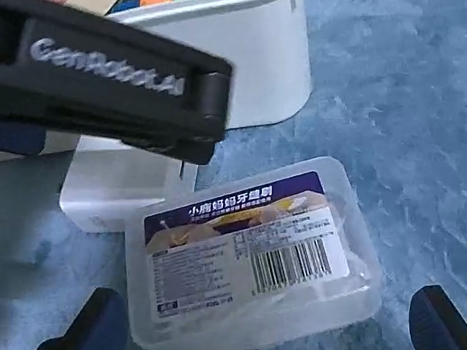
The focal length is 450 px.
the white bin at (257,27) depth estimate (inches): 7
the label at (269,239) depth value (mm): 150
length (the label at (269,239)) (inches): 3
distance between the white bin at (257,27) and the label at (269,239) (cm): 8
